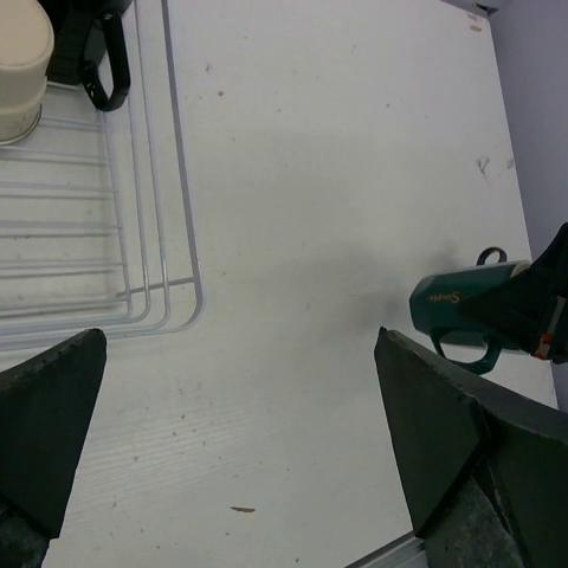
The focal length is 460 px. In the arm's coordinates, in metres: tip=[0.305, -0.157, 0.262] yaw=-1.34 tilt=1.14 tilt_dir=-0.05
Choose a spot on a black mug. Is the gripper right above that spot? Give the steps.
Black mug: at (86, 26)
Where the gripper would land: (79, 379)
Offset right in the image ≈ -0.032 m
Offset up in the image ≈ 0.239 m
Image right, in the arm's axes = (cos(yaw), sin(yaw)) = (cos(-1.34), sin(-1.34)) = (0.229, -0.973)
Image up, in the arm's axes = (-sin(yaw), cos(yaw)) = (0.973, 0.229)
Move = offset right * image right + offset up * image up = -0.032 * (0.229, -0.973) + 0.239 * (0.973, 0.229) = (0.225, 0.086) m
Target = tip + move = (0.305, -0.157) + (0.225, 0.086) = (0.530, -0.071) m
Distance to move = sqrt(0.225^2 + 0.086^2) = 0.241 m
Lined up (within 0.02 m)? 0.241 >= 0.02, so no
